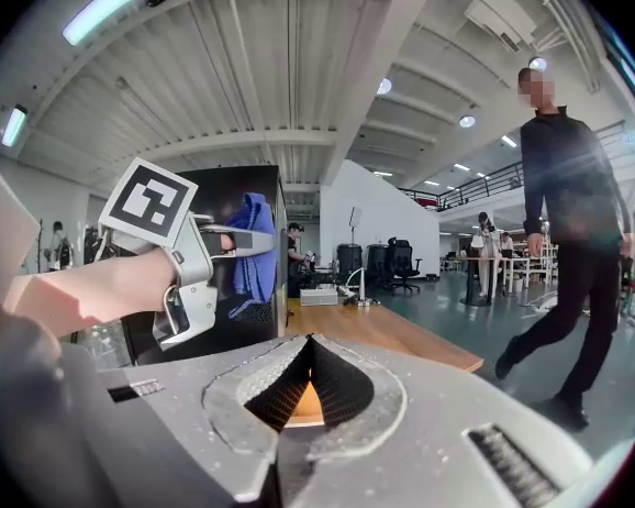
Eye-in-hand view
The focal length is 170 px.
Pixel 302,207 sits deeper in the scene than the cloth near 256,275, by 461.3 cm.
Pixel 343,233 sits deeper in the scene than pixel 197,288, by 402.2 cm.
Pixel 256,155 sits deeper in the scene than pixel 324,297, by 156.0 cm.
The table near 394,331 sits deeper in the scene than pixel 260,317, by 42.2 cm.
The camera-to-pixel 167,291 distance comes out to 12.1 cm.
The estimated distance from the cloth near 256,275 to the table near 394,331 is 72.7 cm.
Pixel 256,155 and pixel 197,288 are 334.2 cm apart.
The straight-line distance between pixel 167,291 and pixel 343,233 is 415.9 cm.
